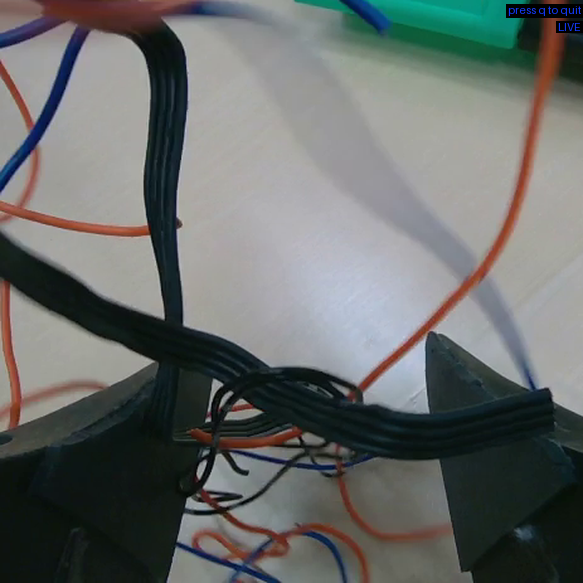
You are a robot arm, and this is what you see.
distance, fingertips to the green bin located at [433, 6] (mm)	174
